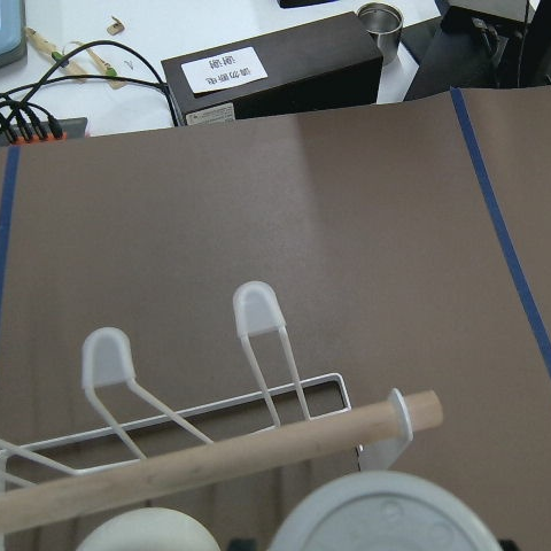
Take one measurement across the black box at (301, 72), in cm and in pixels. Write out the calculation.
Physical size: about 22.5 cm
Edges: (175, 105), (379, 52)
Size in pixels = sqrt((379 - 175)^2 + (105 - 52)^2) = 211 px
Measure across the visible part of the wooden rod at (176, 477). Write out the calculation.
Physical size: about 1.3 cm
Edges: (171, 454), (179, 491)
Size in pixels = sqrt((179 - 171)^2 + (491 - 454)^2) = 38 px
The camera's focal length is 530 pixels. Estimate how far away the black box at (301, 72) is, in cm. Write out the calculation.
Distance from the camera = focal length * physical size / size in pixels = 530 * 22.5 / 211 = 56.5 cm
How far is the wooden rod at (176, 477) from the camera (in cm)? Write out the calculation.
Distance from the camera = focal length * physical size / size in pixels = 530 * 1.3 / 38 = 18.1 cm
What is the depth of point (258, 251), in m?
0.421
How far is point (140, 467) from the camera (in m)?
0.184
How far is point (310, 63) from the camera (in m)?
0.567
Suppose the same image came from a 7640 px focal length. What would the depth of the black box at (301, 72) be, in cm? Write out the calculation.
Distance from the camera = focal length * physical size / size in pixels = 7640 * 22.5 / 211 = 814.7 cm
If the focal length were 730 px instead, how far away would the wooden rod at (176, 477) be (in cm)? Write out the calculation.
Distance from the camera = focal length * physical size / size in pixels = 730 * 1.3 / 38 = 25.0 cm
